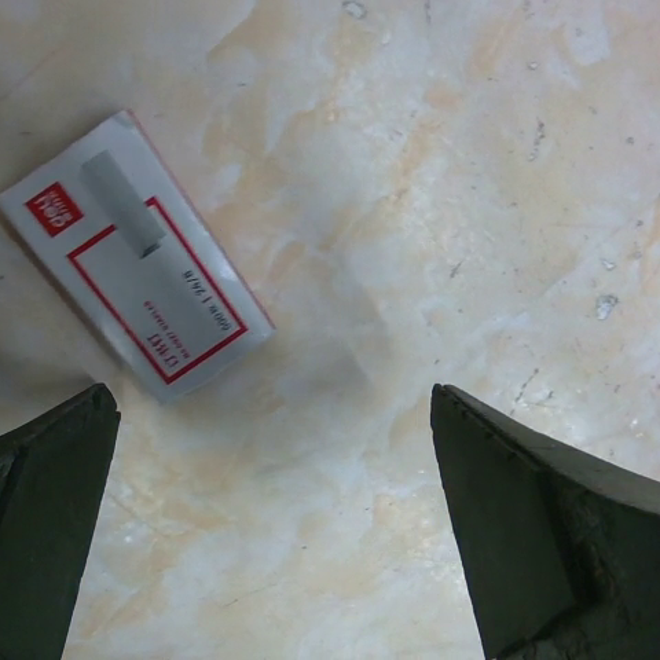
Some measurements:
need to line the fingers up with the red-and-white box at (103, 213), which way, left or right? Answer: left
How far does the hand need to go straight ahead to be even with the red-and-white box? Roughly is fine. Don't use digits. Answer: twenty-four millimetres
